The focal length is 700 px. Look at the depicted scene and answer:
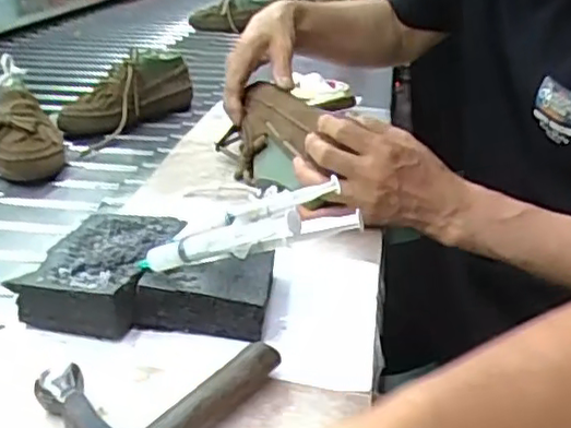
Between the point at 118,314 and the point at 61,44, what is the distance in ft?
4.946

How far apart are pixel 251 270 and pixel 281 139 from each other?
0.802 ft

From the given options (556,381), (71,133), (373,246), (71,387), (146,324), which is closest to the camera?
(556,381)

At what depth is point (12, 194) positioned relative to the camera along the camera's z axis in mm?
839

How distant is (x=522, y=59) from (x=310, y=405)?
45.7 centimetres

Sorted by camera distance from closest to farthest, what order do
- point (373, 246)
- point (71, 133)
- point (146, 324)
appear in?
point (146, 324) → point (373, 246) → point (71, 133)

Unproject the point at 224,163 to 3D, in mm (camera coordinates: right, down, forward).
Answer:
(-69, -57, 784)

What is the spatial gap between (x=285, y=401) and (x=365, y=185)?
0.252 meters

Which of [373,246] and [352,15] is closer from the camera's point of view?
[373,246]

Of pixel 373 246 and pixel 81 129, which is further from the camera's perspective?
pixel 81 129

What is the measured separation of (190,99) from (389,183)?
0.671 m

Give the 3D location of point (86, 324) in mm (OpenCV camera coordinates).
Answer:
(-132, 74, 466)

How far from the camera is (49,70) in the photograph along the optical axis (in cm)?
167.3

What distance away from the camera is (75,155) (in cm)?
97.1

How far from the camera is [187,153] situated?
0.834 m

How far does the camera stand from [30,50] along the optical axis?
5.899ft

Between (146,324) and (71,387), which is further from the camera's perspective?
(146,324)

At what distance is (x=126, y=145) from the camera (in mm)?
1016

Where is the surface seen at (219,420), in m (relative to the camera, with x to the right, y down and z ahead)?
(-0.037, 0.117, 0.395)

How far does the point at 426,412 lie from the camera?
254mm

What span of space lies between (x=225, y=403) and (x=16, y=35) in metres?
1.706

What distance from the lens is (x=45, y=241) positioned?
2.446ft

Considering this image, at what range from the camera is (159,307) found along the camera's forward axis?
1.539ft
